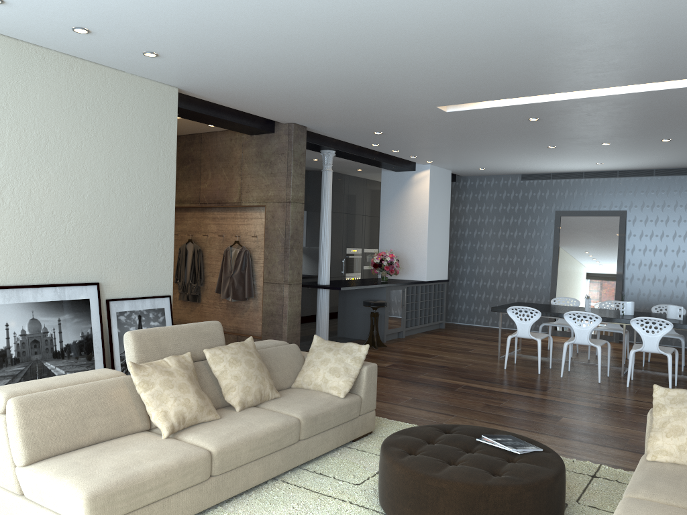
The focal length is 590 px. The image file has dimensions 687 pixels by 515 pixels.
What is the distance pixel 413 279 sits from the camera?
10646 millimetres

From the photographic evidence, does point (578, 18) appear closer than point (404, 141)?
Yes

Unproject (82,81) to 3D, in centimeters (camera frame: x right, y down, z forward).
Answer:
(-216, -146, 493)

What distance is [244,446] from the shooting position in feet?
11.4

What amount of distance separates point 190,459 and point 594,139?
21.6 ft

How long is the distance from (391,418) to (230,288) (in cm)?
328

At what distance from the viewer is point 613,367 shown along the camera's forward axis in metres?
7.93

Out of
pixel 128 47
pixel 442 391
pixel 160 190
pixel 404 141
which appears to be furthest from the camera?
pixel 404 141

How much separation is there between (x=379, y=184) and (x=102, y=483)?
36.8 feet

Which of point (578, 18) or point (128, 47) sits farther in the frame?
point (128, 47)

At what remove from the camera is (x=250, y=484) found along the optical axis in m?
3.56

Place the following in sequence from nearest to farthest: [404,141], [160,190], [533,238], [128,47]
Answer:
[128,47] < [160,190] < [404,141] < [533,238]

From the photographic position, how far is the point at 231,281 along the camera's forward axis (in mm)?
7763

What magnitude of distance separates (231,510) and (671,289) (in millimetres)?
9109

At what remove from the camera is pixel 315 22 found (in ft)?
12.9

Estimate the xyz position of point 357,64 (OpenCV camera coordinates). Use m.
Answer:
(0.11, -1.57, 4.82)

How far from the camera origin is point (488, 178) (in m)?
11.8

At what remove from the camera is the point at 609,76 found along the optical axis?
16.2ft

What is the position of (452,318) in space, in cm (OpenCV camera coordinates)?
(223, 126, 1219)

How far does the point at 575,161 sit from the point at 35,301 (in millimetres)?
8153

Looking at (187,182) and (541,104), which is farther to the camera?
(187,182)

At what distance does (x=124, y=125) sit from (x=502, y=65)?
3272 mm

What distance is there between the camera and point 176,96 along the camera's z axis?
5.75 meters
